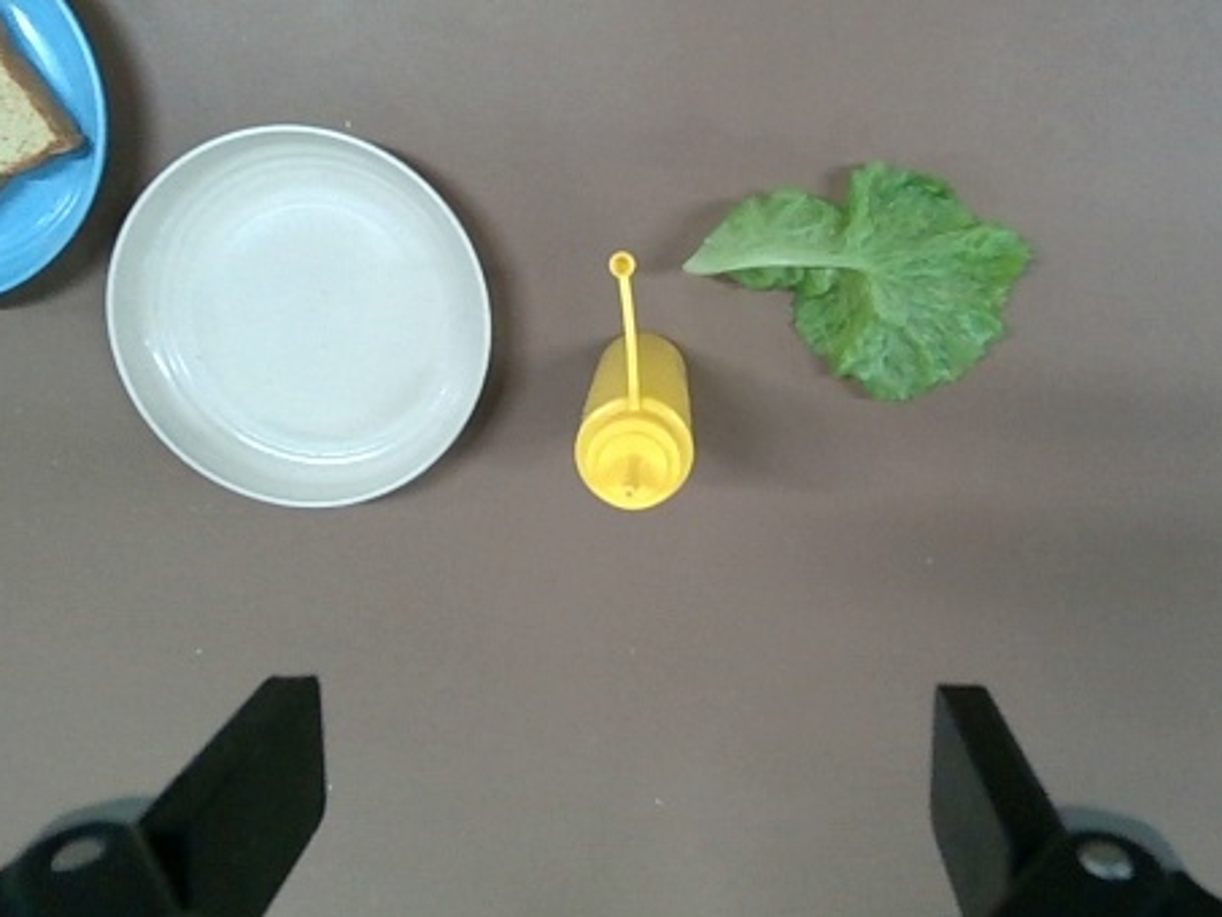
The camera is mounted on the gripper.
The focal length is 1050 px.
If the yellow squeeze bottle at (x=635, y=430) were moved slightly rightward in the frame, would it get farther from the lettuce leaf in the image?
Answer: no
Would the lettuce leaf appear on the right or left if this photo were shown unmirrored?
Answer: right
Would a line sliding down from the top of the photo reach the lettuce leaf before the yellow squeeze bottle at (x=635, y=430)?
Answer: yes
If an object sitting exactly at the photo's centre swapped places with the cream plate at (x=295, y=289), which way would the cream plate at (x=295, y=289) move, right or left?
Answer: right
